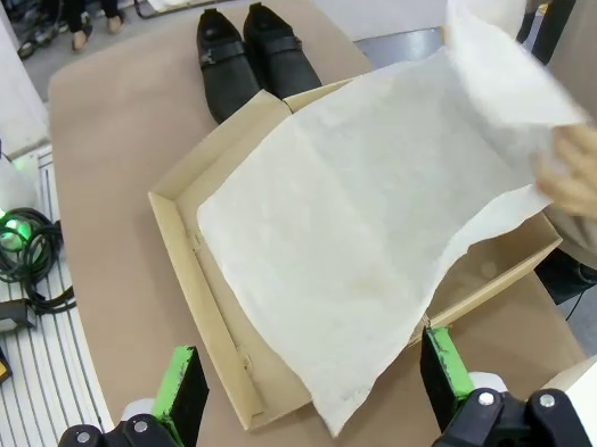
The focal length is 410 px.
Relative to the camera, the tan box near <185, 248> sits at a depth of 0.517 meters.
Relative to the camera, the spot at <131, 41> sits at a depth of 0.777 meters.
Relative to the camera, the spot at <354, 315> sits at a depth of 0.401 meters.
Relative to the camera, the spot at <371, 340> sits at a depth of 0.383 meters.
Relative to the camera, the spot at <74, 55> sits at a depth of 2.141 meters.
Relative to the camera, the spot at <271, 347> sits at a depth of 0.442 meters.
